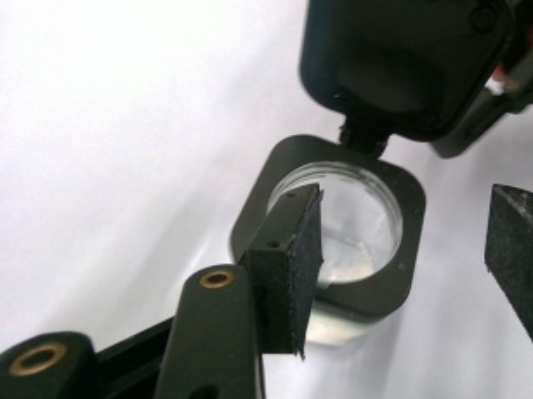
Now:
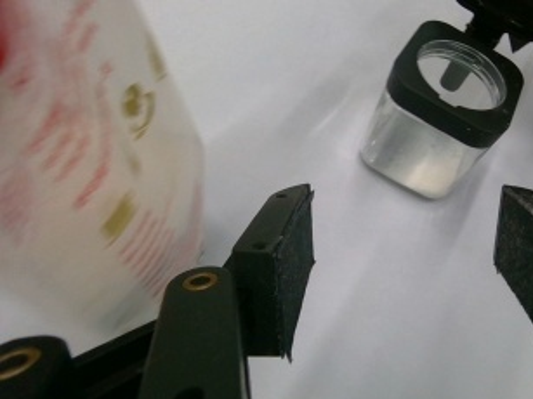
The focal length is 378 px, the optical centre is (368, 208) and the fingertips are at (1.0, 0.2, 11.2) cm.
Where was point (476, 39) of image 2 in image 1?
[354, 149]
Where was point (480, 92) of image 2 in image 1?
[374, 225]
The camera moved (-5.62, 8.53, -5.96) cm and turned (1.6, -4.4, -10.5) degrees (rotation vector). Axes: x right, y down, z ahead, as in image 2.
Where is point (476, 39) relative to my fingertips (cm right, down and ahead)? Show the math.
In image 1: (354, 149)
Lens distortion: small
Without the rotation = (354, 149) rotated by (-1.6, 4.4, 10.5) degrees = (393, 161)
Parallax in y = 161 - 39 = 122 px
Pixels from centre = 161 - 208 = -47 px
Depth = (focal length · move down - pixels from centre · move ahead) / parallax = (378 · 8.53 - (-47) · (-5.96)) / 122 = (3224.34 - 280.12) / 122 = 2944.22 / 122 = 24.1 cm
Right of the camera = (x - centre x) · depth / focal length = (476 - 368) · 24.1 / 378 = 6.9 cm
Down from the camera = (y - centre y) · depth / focal length = (39 - 208) · 24.1 / 378 = -10.8 cm
Offset = (right, down, depth) - fingertips = (6.9, -10.8, 24.1) - (1.0, 0.2, 11.2) = (5.9, -11.0, 12.9) cm
Between the fingers? no
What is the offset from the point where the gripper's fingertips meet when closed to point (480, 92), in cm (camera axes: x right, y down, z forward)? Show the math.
In image 1: (374, 225)
Lens distortion: small
Without the rotation = (374, 225) rotated by (-1.6, 4.4, 10.5) degrees = (399, 239)
Parallax in y = 239 - 92 = 147 px
Pixels from centre = 239 - 208 = 31 px
Depth = (focal length · move down - pixels from centre · move ahead) / parallax = (378 · 8.53 - 31 · (-5.96)) / 147 = (3224.34 - (-184.76)) / 147 = 3409.1 / 147 = 23.2 cm
Right of the camera = (x - centre x) · depth / focal length = (480 - 368) · 23.2 / 378 = 6.9 cm
Down from the camera = (y - centre y) · depth / focal length = (92 - 208) · 23.2 / 378 = -7.1 cm
Offset = (right, down, depth) - fingertips = (6.9, -7.1, 23.2) - (1.0, 0.2, 11.2) = (5.9, -7.3, 12.0) cm
Between the fingers? no
